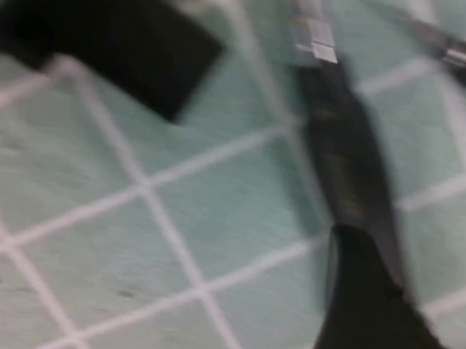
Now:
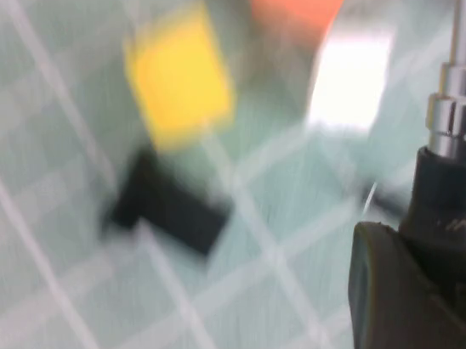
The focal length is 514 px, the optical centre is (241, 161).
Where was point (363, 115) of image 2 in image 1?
out of view
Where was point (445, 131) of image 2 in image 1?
moved
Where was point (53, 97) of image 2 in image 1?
out of view
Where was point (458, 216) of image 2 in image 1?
moved
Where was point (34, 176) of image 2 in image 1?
out of view
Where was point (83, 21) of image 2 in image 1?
out of view
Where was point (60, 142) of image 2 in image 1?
out of view
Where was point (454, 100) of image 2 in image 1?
moved
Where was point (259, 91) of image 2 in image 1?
out of view
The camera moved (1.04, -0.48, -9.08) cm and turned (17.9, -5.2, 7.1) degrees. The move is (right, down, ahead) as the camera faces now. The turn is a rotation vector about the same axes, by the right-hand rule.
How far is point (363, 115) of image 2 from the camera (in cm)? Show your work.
In image 1: out of view, so can't triangulate
Depth by eye ≈ 22.6 cm
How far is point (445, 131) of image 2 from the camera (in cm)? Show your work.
In image 1: it moved, so can't triangulate
Depth by eye ≈ 10.0 cm
